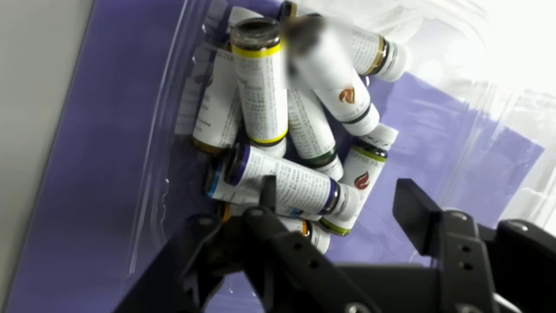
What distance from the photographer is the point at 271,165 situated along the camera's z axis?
17.0 cm

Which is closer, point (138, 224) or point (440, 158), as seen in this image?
point (138, 224)

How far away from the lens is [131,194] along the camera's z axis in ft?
0.656

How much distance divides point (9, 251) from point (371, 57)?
0.246m

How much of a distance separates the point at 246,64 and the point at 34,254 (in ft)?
0.600

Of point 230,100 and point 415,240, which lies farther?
point 230,100

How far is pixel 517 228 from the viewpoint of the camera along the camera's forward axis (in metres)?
0.113

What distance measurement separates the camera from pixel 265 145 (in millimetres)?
174

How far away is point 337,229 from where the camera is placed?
20.9 cm

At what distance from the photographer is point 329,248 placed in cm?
24.1

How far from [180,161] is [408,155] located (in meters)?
0.156

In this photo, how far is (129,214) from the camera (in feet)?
0.668

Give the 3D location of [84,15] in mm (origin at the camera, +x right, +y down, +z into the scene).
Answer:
(-101, -74, 165)

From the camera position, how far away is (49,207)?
19.3cm

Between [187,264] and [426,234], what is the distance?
95mm

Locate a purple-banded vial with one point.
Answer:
(289, 182)

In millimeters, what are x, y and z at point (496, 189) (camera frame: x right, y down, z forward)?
(174, 25, 256)

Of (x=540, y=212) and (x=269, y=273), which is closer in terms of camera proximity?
(x=269, y=273)
